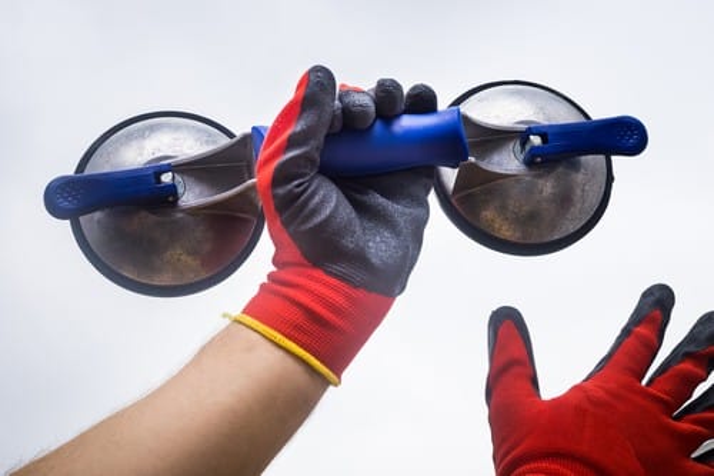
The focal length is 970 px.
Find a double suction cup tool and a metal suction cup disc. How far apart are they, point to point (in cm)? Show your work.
Double suction cup tool: pixel (212, 197), depth ≈ 65.9 cm
Metal suction cup disc: pixel (163, 233), depth ≈ 67.2 cm
Difference across the image ≈ 4.3 cm
Depth difference = 67.2 − 65.9 = 1.3 cm
Straight-line distance = √(difference across the image² + depth difference²) = √(4.3² + 1.3²) = 4.5 cm
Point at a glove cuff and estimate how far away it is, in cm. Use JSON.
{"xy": [314, 318], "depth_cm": 54.6}
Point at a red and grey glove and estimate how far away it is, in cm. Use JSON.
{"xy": [334, 226], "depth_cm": 57.2}
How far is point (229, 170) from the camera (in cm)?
67.4
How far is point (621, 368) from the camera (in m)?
0.69
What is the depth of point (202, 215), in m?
0.67
